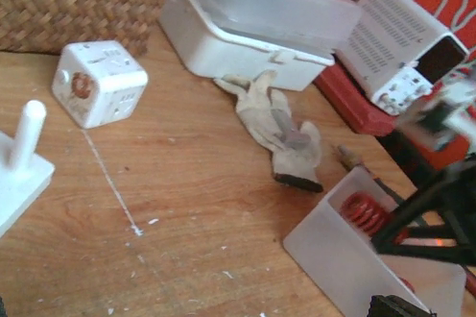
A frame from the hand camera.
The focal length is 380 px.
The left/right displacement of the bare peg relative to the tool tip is 0.099m left.
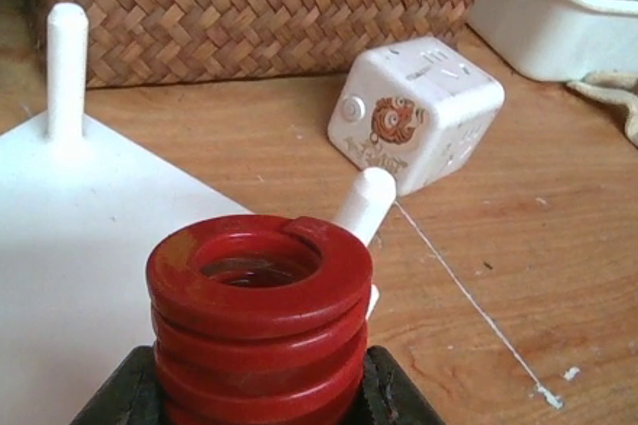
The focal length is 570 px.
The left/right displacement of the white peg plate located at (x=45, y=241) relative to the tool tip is 0.075m left.
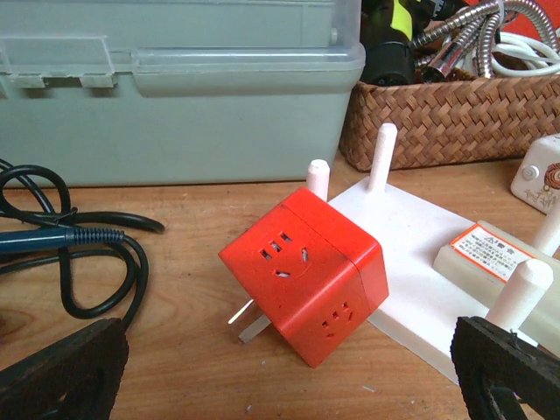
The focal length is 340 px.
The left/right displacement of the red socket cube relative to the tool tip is 0.006m right.
